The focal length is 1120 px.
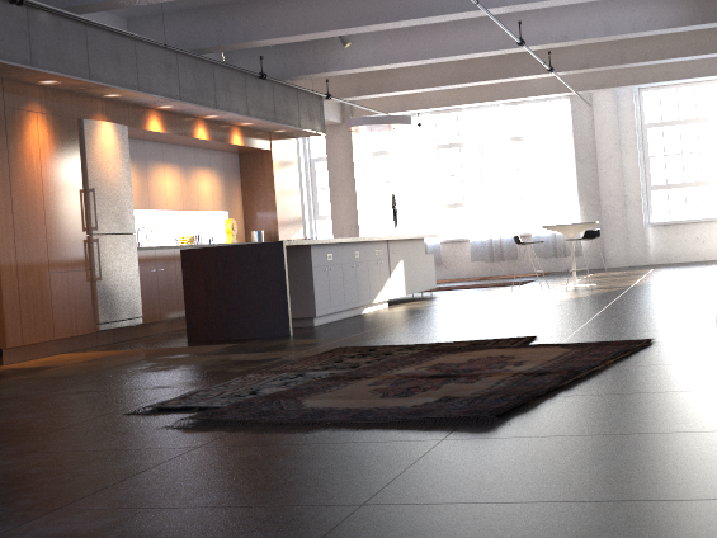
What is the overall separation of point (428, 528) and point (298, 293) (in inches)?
367

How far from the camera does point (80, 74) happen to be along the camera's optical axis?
36.6 feet

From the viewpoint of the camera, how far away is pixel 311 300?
12423 millimetres

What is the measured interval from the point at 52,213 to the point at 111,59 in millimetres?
1743

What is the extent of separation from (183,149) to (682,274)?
318 inches

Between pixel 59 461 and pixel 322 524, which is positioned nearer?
pixel 322 524

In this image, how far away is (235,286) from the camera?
37.7ft

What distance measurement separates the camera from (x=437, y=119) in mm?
24907

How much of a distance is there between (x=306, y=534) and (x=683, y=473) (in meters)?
1.25

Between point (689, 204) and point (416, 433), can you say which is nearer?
point (416, 433)

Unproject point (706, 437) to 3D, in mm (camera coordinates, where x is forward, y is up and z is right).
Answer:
(4191, -630, 1304)

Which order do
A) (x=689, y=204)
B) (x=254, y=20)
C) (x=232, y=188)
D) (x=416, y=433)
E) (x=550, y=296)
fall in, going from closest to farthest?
(x=416, y=433), (x=254, y=20), (x=550, y=296), (x=232, y=188), (x=689, y=204)

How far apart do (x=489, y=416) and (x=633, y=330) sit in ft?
13.7

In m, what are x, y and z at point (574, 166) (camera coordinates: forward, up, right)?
(24.03, 2.20, 4.64)

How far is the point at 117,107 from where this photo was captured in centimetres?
1281

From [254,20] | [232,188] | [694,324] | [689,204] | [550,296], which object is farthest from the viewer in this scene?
[689,204]

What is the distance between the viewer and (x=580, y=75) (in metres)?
21.1

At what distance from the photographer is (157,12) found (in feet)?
46.0

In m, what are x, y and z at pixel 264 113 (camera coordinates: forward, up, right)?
(15.72, 2.18, -1.31)

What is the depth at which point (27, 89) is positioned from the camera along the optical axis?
11.1 m

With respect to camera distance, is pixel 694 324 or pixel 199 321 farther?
pixel 199 321

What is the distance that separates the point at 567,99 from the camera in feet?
78.8

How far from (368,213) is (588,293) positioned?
1120 cm
